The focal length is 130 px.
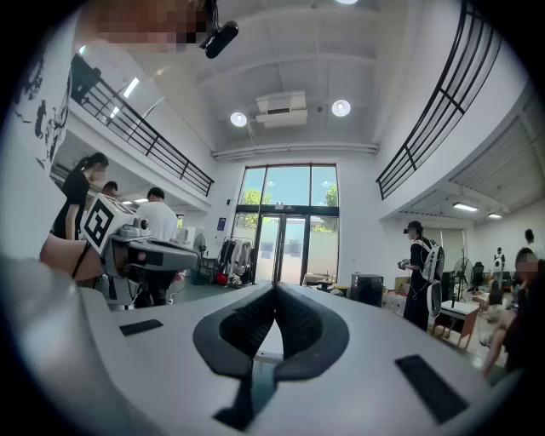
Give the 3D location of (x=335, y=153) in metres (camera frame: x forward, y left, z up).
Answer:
(4.334, -2.263, 2.574)

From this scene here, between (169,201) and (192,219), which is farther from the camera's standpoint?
(192,219)

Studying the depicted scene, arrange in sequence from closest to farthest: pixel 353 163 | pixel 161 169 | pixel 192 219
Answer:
pixel 161 169
pixel 353 163
pixel 192 219

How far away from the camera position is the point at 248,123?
4.084 meters

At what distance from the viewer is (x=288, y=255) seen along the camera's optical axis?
4203 millimetres

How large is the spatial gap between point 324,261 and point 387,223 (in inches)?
93.79

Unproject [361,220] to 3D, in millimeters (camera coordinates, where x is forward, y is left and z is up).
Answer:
(3652, -2720, 4)

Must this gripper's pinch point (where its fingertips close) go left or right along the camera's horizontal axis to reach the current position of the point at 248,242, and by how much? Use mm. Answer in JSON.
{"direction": "left", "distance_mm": 886}

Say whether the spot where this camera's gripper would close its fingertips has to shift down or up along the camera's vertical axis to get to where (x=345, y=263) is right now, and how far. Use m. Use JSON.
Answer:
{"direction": "down", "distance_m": 1.233}

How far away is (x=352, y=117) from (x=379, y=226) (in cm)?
391.7

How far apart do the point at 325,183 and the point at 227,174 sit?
414.5cm

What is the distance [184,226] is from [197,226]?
919 millimetres

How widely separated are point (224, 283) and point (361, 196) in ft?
17.835

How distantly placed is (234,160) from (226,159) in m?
0.387

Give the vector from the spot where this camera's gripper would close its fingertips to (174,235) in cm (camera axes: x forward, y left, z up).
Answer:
(137.3, 137.2, -14.2)

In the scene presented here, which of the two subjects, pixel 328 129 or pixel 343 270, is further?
pixel 328 129

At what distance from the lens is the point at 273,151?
4.753 metres

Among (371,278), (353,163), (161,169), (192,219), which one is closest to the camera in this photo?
(371,278)

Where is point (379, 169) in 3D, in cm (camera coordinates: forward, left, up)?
(360.0, -360.9, 178.7)

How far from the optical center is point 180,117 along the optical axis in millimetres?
3253

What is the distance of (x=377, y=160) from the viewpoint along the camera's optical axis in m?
3.661

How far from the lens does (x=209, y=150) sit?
5028 mm

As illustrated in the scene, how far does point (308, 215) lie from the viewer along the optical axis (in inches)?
170.93

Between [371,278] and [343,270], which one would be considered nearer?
[371,278]

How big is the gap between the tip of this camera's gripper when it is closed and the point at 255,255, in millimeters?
4531

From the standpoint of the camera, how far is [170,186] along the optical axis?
344.8 cm

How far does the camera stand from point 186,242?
447.3 cm
